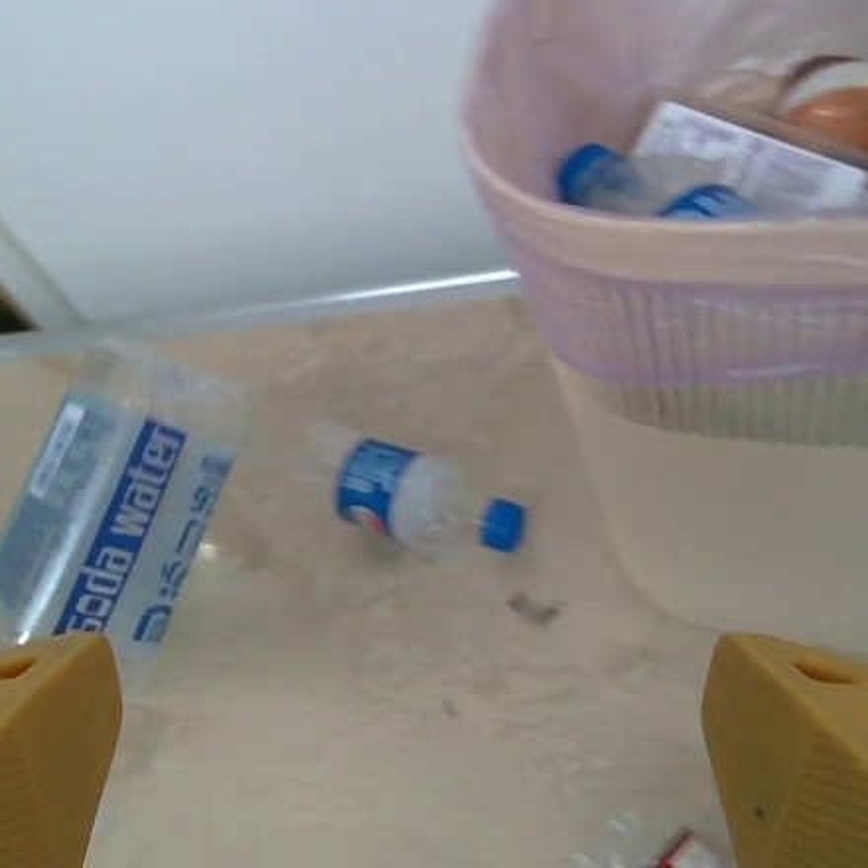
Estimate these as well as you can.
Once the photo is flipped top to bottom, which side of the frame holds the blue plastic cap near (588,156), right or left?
Right.

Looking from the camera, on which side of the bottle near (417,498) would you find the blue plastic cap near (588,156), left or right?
Right.

